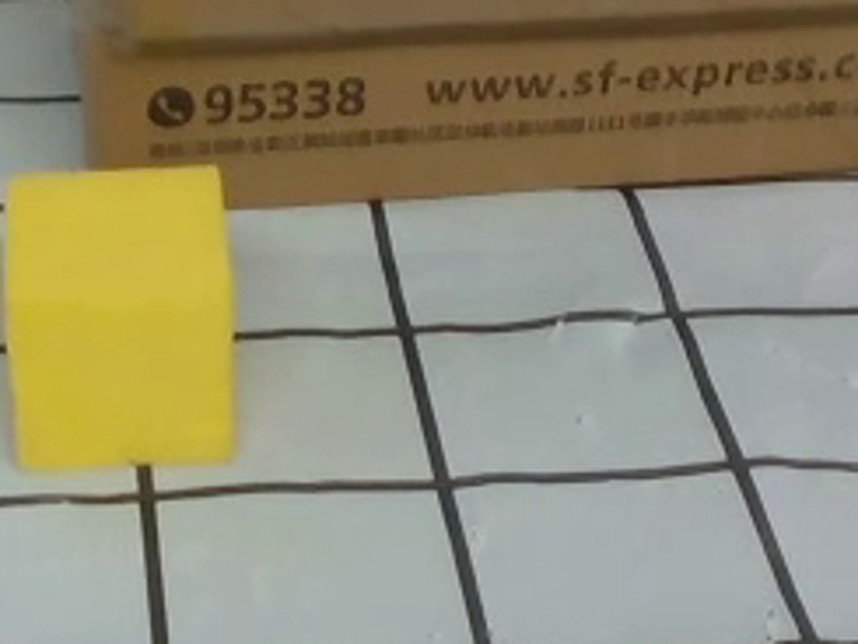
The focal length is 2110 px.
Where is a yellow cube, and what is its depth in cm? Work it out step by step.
Pixel: (120, 267)
Edge pixels: (115, 174), (125, 464)
Span in the image = sqrt((125 - 115)^2 + (464 - 174)^2) = 290 px
Actual span ≈ 4.8 cm
Depth = focal length * actual span / span in the image = 2110 * 4.8 / 290 = 34.9 cm
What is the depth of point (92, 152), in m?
0.390
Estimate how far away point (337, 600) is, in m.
0.326
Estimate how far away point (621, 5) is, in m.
0.374
